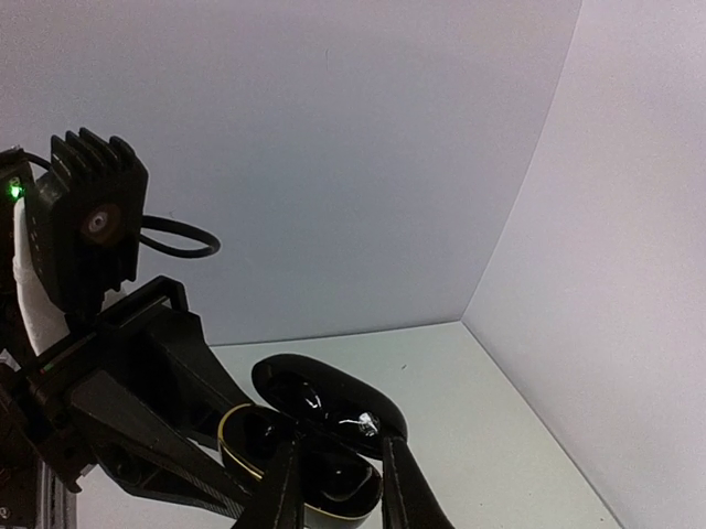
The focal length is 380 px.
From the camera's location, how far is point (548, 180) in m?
0.574

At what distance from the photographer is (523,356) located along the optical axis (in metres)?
0.640

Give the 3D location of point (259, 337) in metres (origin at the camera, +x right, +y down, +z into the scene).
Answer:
(-0.139, 0.118, 0.600)

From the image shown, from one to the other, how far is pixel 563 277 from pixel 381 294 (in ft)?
1.033

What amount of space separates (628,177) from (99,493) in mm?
806

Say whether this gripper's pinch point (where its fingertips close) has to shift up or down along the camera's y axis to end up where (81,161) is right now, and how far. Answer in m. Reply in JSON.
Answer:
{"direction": "up", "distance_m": 0.080}

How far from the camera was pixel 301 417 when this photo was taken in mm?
115

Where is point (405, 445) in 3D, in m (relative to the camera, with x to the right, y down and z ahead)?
(0.015, 0.045, 0.087)

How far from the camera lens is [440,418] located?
21.47 inches

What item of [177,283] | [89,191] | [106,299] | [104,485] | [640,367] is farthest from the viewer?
[640,367]

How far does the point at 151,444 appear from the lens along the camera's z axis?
0.102 meters

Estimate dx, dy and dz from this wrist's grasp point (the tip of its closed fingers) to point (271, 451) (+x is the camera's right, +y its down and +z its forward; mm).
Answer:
(-22, 6, 14)

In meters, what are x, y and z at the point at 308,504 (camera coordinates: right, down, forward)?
(-0.010, 0.066, 0.090)

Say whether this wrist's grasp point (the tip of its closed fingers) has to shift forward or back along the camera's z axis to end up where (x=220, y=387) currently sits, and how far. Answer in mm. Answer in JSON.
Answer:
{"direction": "forward", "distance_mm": 37}

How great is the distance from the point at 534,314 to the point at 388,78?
46.6 centimetres

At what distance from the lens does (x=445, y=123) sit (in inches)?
19.75

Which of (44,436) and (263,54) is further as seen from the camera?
(263,54)

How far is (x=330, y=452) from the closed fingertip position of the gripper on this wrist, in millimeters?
8

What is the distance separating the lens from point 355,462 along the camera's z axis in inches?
3.89

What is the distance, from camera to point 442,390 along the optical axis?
1.963 ft

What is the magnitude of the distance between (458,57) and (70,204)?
1.661 feet

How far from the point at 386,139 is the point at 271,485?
0.470m

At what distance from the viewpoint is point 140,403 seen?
0.113 metres

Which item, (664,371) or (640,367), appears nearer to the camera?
(664,371)

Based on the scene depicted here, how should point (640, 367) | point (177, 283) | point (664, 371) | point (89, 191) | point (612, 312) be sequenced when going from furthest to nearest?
point (612, 312) > point (640, 367) > point (664, 371) > point (177, 283) > point (89, 191)

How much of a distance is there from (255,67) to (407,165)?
25.1cm

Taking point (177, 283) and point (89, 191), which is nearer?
point (89, 191)
